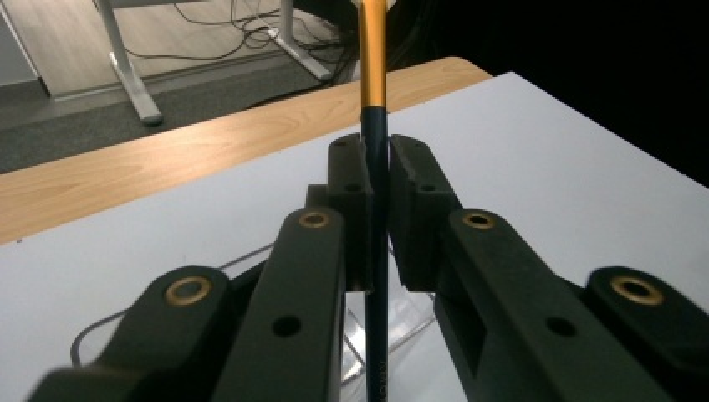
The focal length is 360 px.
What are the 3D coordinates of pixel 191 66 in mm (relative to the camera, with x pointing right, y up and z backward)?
(-718, 594, -1589)

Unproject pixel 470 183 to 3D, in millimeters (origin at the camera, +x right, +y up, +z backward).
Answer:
(115, 18, -360)

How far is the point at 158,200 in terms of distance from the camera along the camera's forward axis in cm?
28.7

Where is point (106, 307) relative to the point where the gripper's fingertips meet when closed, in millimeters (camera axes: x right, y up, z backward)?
(-161, -71, -118)

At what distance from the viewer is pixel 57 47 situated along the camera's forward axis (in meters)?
1.521

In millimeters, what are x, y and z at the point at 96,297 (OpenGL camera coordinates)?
(-165, -61, -229)

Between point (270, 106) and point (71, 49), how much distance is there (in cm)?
165.2

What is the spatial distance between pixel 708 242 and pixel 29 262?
57.0cm

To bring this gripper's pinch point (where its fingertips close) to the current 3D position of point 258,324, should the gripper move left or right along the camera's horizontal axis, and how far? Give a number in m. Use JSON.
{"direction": "left", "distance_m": 0.019}

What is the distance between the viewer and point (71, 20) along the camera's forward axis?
168.7cm

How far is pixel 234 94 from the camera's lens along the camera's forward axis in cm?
149.6

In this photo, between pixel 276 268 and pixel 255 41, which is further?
pixel 255 41

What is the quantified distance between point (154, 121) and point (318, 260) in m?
1.432

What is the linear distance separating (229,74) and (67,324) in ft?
5.118

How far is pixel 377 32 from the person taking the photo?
0.100 metres

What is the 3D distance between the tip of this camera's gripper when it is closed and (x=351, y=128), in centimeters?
29.4

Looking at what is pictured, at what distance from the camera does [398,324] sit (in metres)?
0.248

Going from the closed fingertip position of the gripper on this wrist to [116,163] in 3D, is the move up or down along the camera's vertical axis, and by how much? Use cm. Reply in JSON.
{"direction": "up", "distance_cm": 3.0}

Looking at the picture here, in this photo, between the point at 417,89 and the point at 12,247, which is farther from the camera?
the point at 417,89

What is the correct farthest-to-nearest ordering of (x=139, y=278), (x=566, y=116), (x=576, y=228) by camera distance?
(x=566, y=116), (x=576, y=228), (x=139, y=278)

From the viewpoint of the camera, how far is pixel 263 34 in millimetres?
1875

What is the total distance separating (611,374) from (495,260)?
0.97 inches

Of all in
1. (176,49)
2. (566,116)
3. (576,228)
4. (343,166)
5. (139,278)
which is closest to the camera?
(343,166)

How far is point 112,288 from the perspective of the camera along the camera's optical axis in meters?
0.235

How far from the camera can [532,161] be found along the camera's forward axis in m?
0.399

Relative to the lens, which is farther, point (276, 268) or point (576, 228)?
point (576, 228)

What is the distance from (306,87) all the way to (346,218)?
5.344ft
